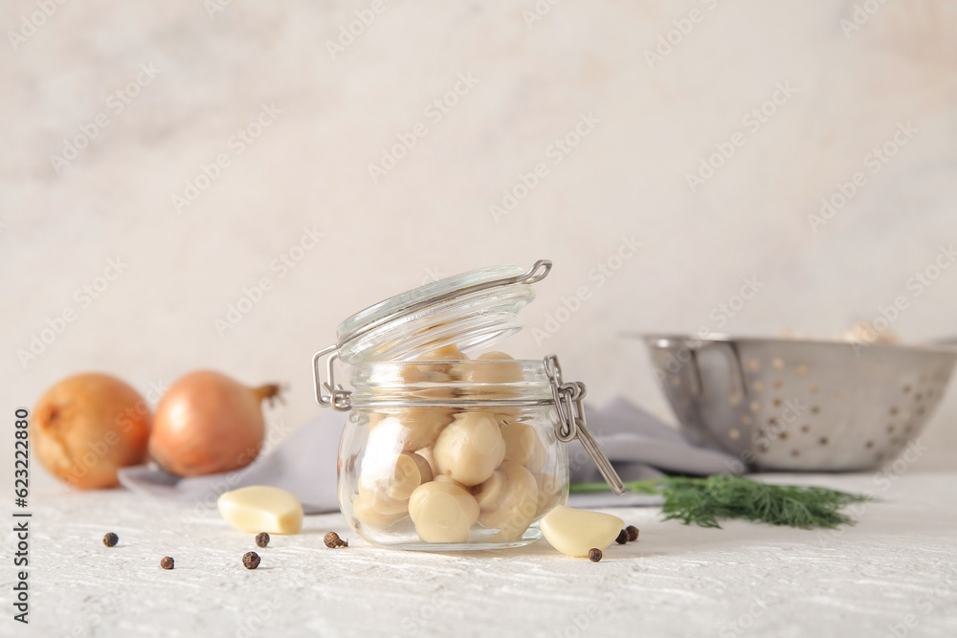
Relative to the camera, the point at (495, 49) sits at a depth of 93.3 cm.
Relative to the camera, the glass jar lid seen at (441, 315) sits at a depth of 50.8 cm.
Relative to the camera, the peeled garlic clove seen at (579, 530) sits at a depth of 50.1 cm.
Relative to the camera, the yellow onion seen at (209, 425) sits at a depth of 72.9 cm.
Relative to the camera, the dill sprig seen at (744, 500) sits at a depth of 60.7 cm.
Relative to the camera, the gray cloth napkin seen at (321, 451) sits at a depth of 70.2 cm.
